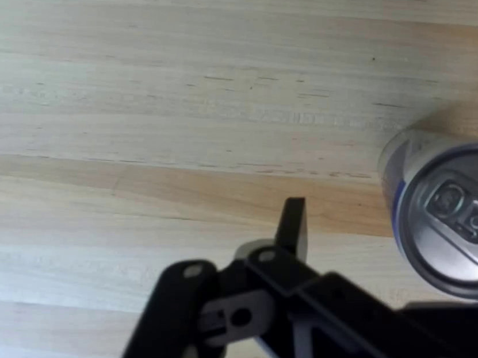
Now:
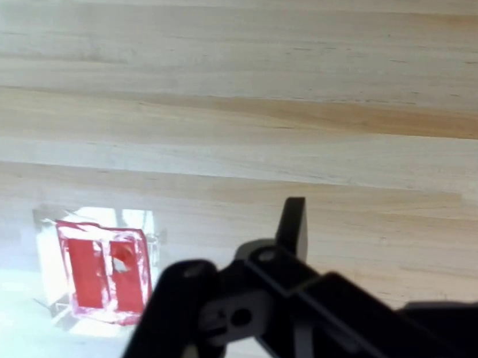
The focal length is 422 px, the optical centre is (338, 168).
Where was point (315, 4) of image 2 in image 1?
[243, 0]
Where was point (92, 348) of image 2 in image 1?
out of view
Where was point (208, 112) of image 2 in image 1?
[42, 187]
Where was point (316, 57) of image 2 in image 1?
[243, 94]
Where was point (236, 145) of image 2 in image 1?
[91, 248]
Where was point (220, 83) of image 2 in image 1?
[65, 135]
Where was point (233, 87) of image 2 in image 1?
[90, 142]
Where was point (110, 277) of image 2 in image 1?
out of view
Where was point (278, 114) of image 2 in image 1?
[171, 193]
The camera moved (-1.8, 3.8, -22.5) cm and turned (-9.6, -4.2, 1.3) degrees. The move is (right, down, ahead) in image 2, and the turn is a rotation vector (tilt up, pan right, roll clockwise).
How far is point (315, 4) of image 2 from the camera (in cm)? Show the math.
Match in image 1: (243, 0)
Lens distortion: small
With the camera's turn undone = (243, 0) rotated by (9.6, 4.2, -1.3) degrees = (264, -83)
Parallax in y = -83 - 4 = -87 px
Pixels from centre = -83 - 168 = -251 px
Depth = (focal length * move down - pixels from centre * move ahead) / parallax = (422 * 3.8 - (-251) * (-22.5)) / (-87) = (1603.6 - 5647.5) / (-87) = -4043.9 / (-87) = 46.5 cm
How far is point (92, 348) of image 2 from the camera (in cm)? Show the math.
Match in image 1: out of view, so can't triangulate
Estimated depth: about 65.8 cm
